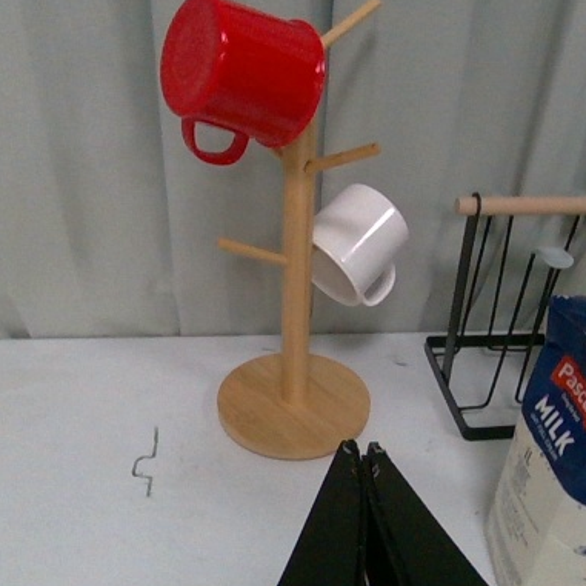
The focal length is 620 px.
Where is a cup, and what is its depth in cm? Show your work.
Position in the image: (359, 231)
Opposite edges: (339, 301), (372, 187)
Size in the image = sqrt((372 - 339)^2 + (301 - 187)^2) = 119 px
True size: about 9.0 cm
Depth = focal length * true size / size in the image = 620 * 9.0 / 119 = 46.9 cm
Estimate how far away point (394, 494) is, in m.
0.084
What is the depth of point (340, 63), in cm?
43.2
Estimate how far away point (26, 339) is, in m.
0.602
